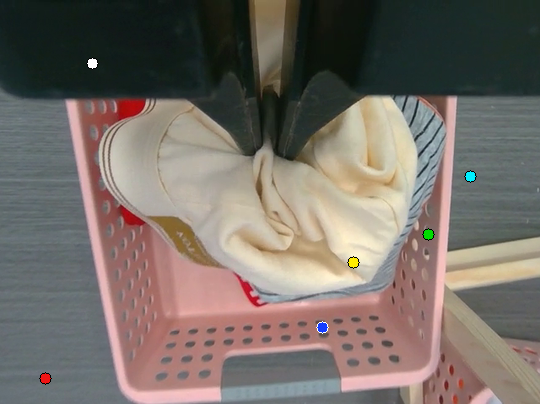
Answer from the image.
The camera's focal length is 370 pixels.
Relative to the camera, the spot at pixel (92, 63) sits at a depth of 3.2 cm.
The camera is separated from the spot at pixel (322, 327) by 29.3 cm.
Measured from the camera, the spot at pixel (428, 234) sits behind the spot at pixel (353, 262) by 9.4 cm.
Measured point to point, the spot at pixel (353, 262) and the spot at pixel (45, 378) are 33.2 cm apart.
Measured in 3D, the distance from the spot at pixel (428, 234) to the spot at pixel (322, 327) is 11.5 cm.
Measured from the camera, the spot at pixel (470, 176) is 29.8 cm away.
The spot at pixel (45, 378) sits 32.8 cm from the camera.
